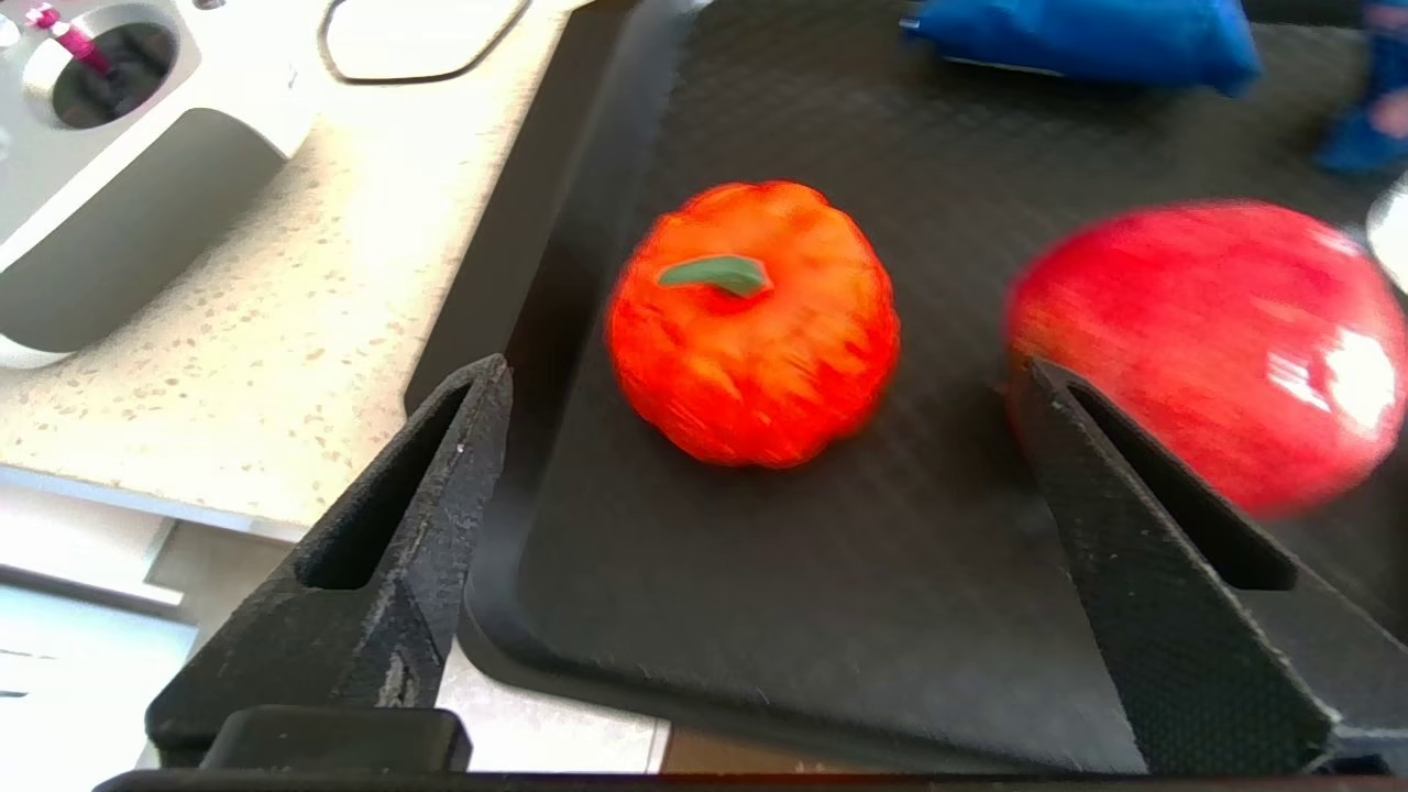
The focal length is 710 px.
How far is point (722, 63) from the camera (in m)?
0.320
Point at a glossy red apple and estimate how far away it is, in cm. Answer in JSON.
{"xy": [1209, 340], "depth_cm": 15.3}
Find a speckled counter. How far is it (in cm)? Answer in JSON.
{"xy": [275, 364], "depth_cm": 26.5}
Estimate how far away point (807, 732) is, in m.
0.186
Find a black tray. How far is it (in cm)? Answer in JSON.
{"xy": [770, 616], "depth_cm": 20.6}
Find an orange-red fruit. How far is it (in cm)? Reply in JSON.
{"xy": [754, 325], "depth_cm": 18.0}
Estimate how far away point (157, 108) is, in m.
0.248
